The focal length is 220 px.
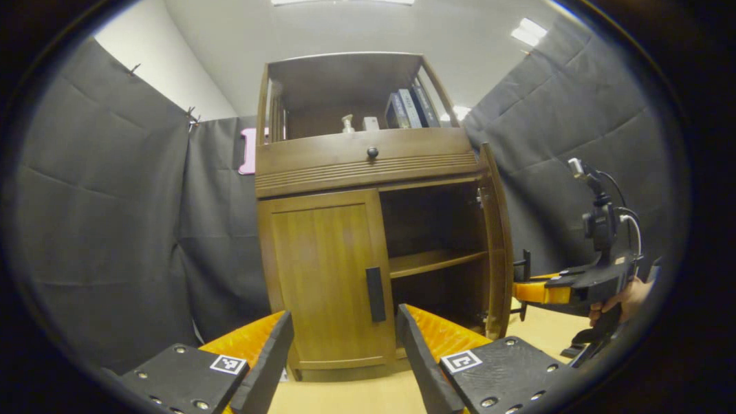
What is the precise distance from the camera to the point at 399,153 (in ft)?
1.64

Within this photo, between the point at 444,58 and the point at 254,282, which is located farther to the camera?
the point at 444,58

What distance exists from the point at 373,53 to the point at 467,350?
86.9 centimetres

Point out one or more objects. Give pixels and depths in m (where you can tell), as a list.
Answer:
- inner shelf (428, 262)
- drawer knob (372, 153): 0.482 m

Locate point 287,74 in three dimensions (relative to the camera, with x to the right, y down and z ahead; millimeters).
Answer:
(-282, -564, 642)

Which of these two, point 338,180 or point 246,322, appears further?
point 246,322

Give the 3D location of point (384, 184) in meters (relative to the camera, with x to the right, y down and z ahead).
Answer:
(0.037, -0.056, 0.488)

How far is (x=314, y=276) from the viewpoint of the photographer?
1.376 ft

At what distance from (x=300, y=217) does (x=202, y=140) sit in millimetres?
991

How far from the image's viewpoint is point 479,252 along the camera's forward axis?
1.778 feet

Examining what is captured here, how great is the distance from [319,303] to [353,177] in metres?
0.32

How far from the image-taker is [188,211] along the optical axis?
783 mm

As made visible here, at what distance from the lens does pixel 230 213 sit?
0.85 metres

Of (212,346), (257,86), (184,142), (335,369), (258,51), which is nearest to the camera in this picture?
(212,346)

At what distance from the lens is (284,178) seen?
44.9cm

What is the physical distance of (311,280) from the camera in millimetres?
417

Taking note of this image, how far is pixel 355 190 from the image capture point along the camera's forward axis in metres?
0.47

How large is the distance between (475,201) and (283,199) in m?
0.49
